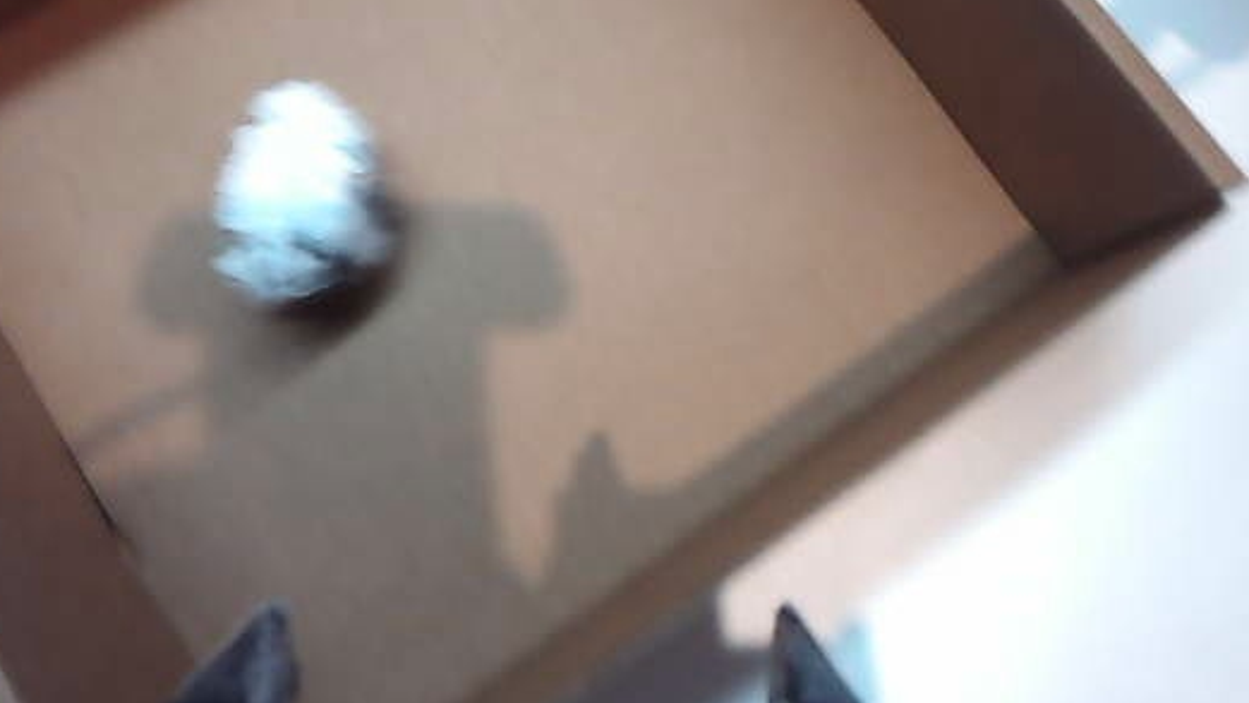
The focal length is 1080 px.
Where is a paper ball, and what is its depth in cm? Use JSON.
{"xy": [298, 193], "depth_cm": 21.4}
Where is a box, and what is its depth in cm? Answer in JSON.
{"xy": [746, 109], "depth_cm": 24.5}
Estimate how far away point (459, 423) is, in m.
0.23
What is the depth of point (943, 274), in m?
0.24
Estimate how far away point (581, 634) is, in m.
0.21
